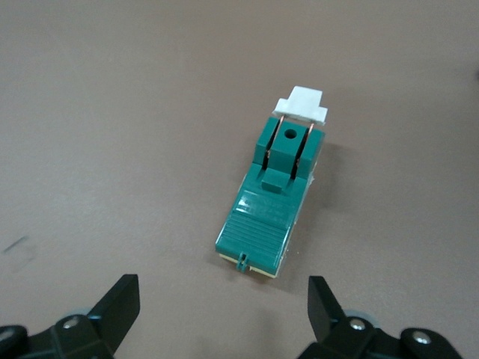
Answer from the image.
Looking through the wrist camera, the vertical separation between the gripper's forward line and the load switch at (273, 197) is 48 mm up.
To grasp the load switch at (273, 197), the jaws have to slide right.
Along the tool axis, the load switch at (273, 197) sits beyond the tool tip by 42 mm.
